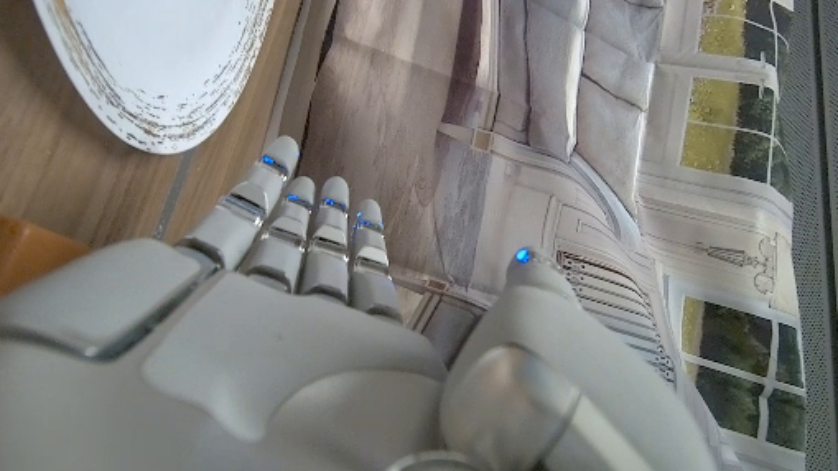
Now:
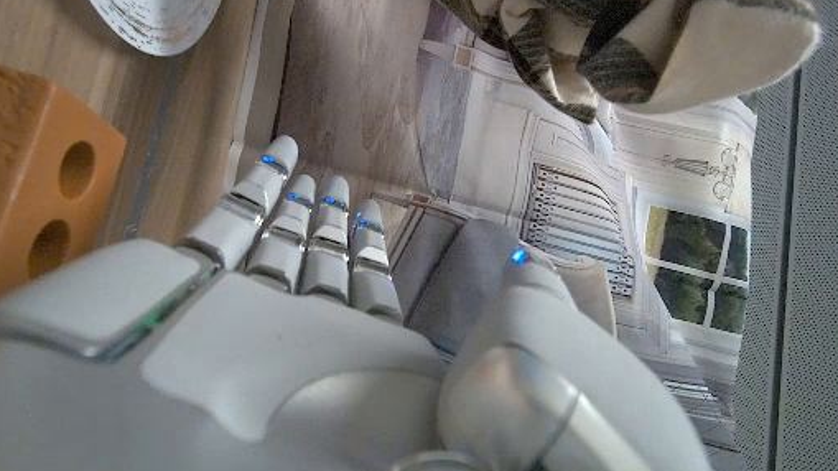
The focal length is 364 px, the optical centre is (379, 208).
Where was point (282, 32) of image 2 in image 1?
[301, 112]
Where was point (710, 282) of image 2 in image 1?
[760, 387]
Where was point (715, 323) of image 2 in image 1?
[772, 437]
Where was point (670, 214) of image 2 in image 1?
[708, 307]
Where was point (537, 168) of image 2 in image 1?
[562, 256]
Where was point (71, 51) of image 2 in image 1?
[73, 160]
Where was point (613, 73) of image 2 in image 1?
moved
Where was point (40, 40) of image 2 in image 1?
[37, 154]
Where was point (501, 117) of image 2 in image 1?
[522, 202]
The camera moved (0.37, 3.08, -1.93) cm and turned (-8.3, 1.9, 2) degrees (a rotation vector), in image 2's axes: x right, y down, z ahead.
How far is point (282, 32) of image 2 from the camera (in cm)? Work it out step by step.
In image 1: (301, 112)
Lens distortion: small, but non-square pixels can throw off triangulation
Estimated depth ≈ 46.0 cm
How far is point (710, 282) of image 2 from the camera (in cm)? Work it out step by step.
In image 1: (760, 387)
Lens distortion: small, but non-square pixels can throw off triangulation
Estimated depth ≈ 61.3 cm
